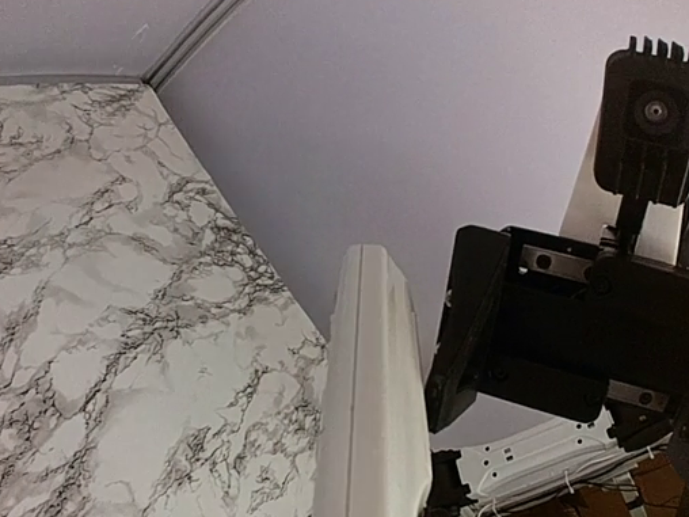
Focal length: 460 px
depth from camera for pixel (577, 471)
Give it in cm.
approx. 68.6 cm
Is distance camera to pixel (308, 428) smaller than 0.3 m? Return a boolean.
false
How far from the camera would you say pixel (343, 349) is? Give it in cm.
approx. 9.8 cm
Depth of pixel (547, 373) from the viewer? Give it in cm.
approx. 16.2 cm
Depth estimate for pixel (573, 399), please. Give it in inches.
approx. 6.3 in
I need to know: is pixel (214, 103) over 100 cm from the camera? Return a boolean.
false
